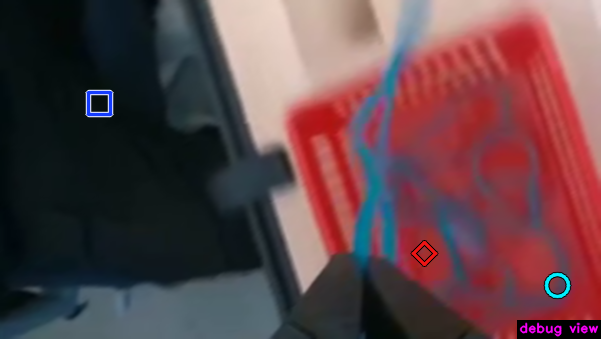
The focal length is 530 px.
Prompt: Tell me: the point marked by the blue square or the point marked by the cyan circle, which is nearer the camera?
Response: The point marked by the cyan circle.

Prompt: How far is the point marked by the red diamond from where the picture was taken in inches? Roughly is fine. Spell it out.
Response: Eleven inches.

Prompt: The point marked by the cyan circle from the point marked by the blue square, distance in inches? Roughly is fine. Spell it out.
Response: Twenty-two inches.

